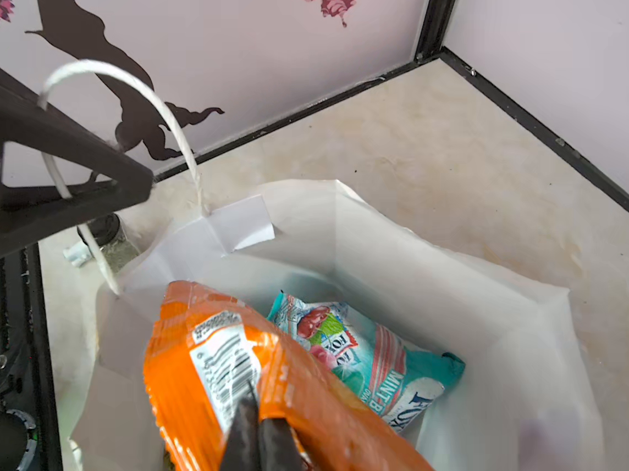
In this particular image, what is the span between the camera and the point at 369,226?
22.8cm

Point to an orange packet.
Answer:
(203, 348)

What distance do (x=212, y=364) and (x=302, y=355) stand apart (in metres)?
0.023

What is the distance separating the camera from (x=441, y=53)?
2.236ft

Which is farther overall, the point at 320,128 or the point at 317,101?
the point at 317,101

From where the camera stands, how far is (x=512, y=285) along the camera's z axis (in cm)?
18.7

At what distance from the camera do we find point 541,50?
1.835ft

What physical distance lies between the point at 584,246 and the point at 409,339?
1.026ft

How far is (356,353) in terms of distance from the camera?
30.4cm

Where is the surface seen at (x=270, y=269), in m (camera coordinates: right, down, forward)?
(-0.035, 0.023, 0.275)

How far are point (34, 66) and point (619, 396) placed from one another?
70.6 centimetres

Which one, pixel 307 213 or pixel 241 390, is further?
pixel 307 213

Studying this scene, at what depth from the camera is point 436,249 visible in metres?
0.203

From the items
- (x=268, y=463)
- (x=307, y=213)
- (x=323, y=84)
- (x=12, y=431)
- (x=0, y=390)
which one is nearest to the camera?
(x=268, y=463)

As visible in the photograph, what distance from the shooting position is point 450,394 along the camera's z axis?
30.5 centimetres

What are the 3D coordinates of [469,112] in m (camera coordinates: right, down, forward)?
(0.232, -0.180, 0.598)

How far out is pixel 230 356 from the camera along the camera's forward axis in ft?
0.313

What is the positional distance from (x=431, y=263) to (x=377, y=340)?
0.101 meters

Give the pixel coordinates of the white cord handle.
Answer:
[112, 72]
